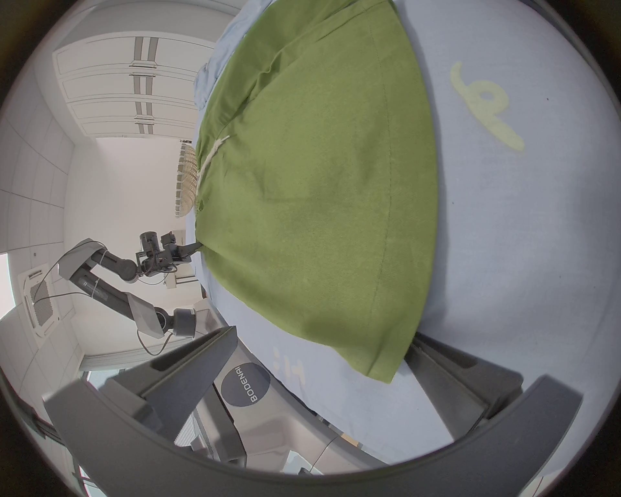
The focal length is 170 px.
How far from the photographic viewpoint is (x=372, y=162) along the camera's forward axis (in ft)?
0.253

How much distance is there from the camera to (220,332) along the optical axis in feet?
0.253

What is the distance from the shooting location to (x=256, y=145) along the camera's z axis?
6.21 inches

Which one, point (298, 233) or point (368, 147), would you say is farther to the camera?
point (298, 233)

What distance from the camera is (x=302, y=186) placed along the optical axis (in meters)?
0.111

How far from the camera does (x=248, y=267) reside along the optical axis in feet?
0.535

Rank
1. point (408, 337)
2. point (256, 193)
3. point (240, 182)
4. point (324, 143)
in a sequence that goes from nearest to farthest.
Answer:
point (408, 337)
point (324, 143)
point (256, 193)
point (240, 182)

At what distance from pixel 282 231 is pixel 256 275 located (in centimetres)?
5.6

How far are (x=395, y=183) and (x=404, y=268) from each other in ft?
0.127

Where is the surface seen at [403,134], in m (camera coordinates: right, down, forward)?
(0.044, -0.054, 0.064)

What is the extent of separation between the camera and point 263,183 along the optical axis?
0.144 metres

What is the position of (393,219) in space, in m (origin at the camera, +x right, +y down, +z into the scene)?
(0.039, -0.013, 0.072)

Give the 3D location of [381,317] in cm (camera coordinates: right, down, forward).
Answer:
(3.5, 3.3, 7.5)

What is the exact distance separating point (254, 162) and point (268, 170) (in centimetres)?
3.5

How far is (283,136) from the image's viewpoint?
12.7 cm

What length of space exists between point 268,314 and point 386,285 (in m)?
0.099

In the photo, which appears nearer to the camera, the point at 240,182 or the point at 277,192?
the point at 277,192

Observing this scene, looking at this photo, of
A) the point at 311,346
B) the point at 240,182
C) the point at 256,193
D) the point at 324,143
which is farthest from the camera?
the point at 240,182

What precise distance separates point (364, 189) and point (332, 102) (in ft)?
0.224

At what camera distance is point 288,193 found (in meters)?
0.121

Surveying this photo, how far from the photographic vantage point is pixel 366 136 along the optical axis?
3.02 inches

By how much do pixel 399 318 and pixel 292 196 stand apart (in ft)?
0.332
